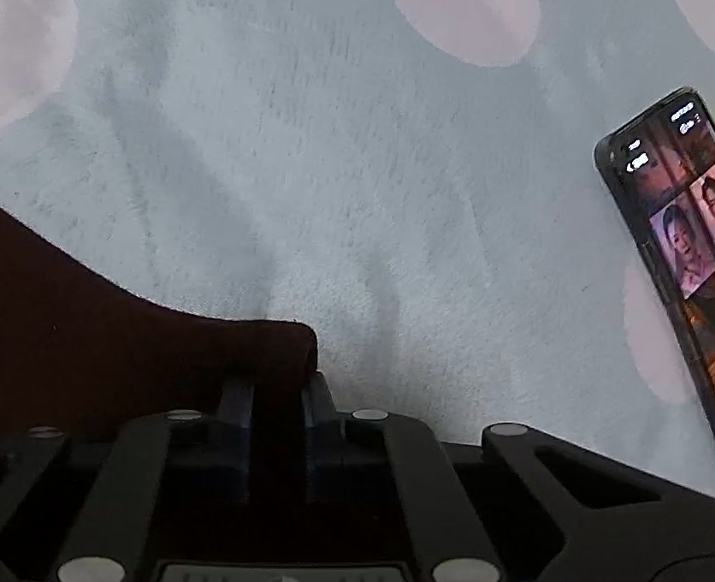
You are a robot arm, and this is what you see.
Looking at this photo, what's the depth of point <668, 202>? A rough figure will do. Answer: 23 cm from the camera.
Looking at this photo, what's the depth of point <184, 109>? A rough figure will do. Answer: 18 cm from the camera.
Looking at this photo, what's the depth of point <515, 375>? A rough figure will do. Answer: 20 cm from the camera.
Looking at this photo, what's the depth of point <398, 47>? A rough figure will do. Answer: 21 cm from the camera.
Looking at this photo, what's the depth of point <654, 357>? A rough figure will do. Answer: 22 cm from the camera.
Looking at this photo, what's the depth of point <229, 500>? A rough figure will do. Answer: 10 cm from the camera.
